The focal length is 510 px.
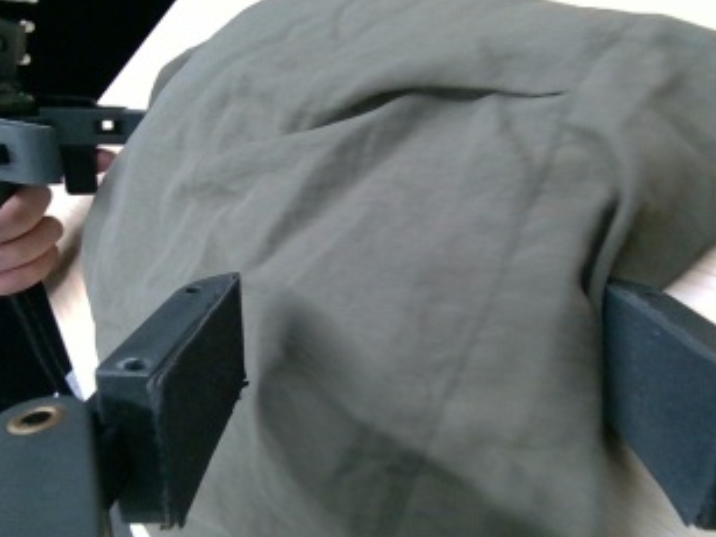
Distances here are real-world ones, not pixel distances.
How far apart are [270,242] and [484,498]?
0.258 ft

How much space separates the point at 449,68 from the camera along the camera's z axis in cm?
12.0

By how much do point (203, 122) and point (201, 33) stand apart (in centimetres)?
26.3

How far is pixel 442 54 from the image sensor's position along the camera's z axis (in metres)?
0.125

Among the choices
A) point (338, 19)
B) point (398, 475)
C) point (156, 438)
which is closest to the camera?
point (156, 438)

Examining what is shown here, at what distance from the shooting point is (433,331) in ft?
0.329

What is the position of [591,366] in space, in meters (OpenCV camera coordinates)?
(0.037, 0.015, 0.079)

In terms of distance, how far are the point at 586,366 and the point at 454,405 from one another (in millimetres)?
25

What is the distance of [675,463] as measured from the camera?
0.068 metres

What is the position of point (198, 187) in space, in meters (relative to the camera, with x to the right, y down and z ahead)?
(-0.052, -0.027, 0.167)

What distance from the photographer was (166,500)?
0.224 ft

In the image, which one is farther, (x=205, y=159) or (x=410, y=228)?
(x=205, y=159)

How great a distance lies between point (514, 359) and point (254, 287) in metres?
0.061

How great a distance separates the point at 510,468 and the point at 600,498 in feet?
0.048

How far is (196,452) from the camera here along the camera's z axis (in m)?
0.078

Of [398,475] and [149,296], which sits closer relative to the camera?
[398,475]

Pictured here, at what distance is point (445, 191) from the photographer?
11.3 cm

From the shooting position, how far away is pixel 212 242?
0.485 ft

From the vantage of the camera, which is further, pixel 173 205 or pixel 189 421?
pixel 173 205

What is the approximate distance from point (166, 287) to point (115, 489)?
0.354 feet

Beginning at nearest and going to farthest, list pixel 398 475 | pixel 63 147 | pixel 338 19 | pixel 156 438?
pixel 156 438 < pixel 398 475 < pixel 338 19 < pixel 63 147

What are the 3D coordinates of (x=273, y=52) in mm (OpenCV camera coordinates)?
(-29, -74, 172)

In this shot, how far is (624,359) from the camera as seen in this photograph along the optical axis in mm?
78
